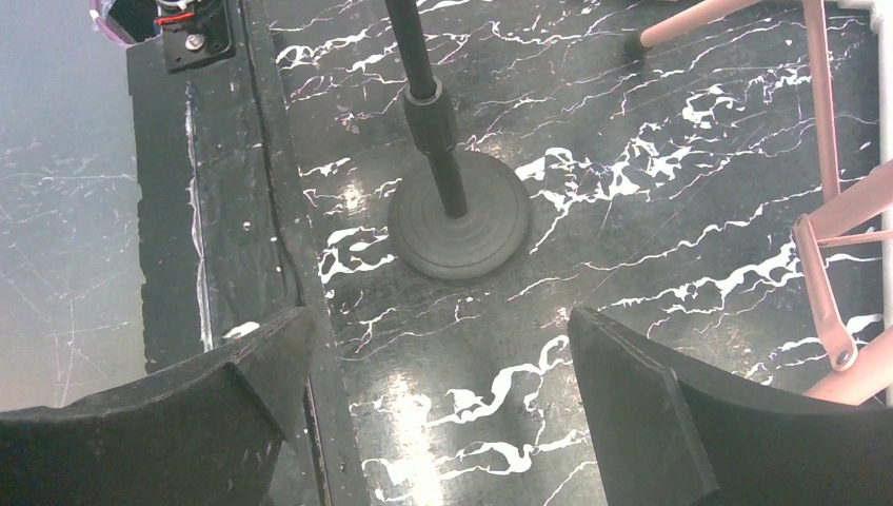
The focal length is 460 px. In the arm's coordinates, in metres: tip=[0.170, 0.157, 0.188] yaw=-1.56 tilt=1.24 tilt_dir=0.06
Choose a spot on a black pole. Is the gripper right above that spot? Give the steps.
Black pole: pixel (429, 111)
Where the gripper would land: (474, 376)
Error right in the picture ~ -0.010 m
Error up in the picture ~ 0.107 m
Picture right, in the arm's axes = (cos(yaw), sin(yaw)) = (cos(-1.56), sin(-1.56)) = (0.011, -1.000)
Picture up, in the arm's axes = (-sin(yaw), cos(yaw)) = (1.000, 0.011)
Move = error right * picture right + error up * picture up = -0.010 * (0.011, -1.000) + 0.107 * (1.000, 0.011) = (0.107, 0.011) m
New position = tip + move = (0.170, 0.157) + (0.107, 0.011) = (0.277, 0.168) m
Distance to move = sqrt(0.107**2 + 0.011**2) = 0.108 m
Lined up (within 0.02 m)? 0.108 >= 0.02, so no
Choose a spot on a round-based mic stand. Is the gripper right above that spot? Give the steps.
Round-based mic stand: pixel (457, 232)
Where the gripper would land: (474, 376)
Error right in the picture ~ -0.010 m
Error up in the picture ~ 0.106 m
Picture right, in the arm's axes = (cos(yaw), sin(yaw)) = (cos(-1.56), sin(-1.56)) = (0.011, -1.000)
Picture up, in the arm's axes = (-sin(yaw), cos(yaw)) = (1.000, 0.011)
Move = error right * picture right + error up * picture up = -0.010 * (0.011, -1.000) + 0.106 * (1.000, 0.011) = (0.106, 0.011) m
New position = tip + move = (0.170, 0.157) + (0.106, 0.011) = (0.276, 0.168) m
Distance to move = sqrt(0.106**2 + 0.011**2) = 0.107 m
Lined up (within 0.02 m)? 0.107 >= 0.02, so no
